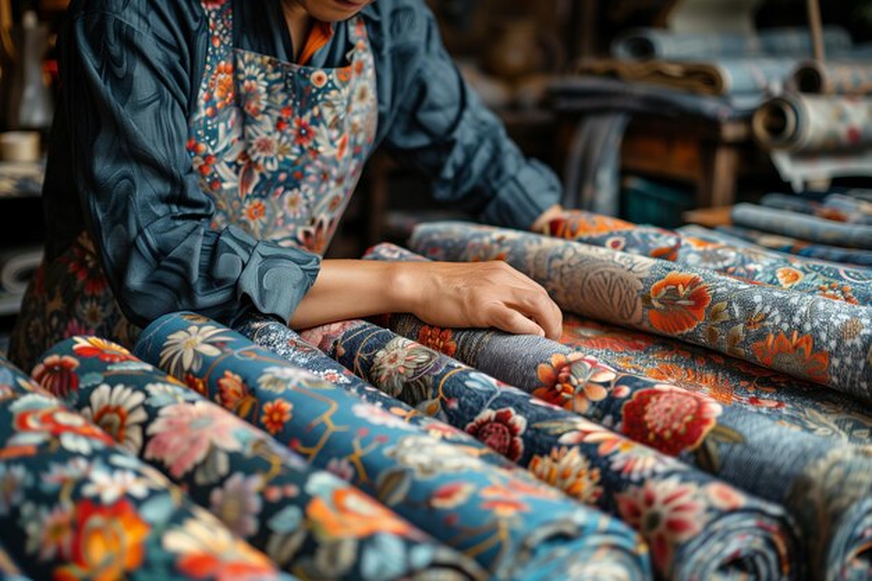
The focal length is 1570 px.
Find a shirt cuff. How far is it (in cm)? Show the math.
Position in the image: (277, 279)
Edge pixels: (240, 301), (316, 255)
Span in pixels = √((316 - 240)² + (301 - 255)²) = 89 px
Physical span ≈ 8.9 cm
Depth = focal length × physical span / span in pixels = 1570 × 8.9 / 89 = 157.0 cm
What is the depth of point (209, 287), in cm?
153.3
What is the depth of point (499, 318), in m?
1.51
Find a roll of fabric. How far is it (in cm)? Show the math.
Position in the image: (723, 43)
Edge pixels: (612, 46), (849, 41)
Span in pixels = √((849 - 612)² + (46 - 41)²) = 237 px
Physical span ≈ 50.6 cm
Depth = focal length × physical span / span in pixels = 1570 × 50.6 / 237 = 335.2 cm
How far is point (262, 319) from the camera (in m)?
1.55
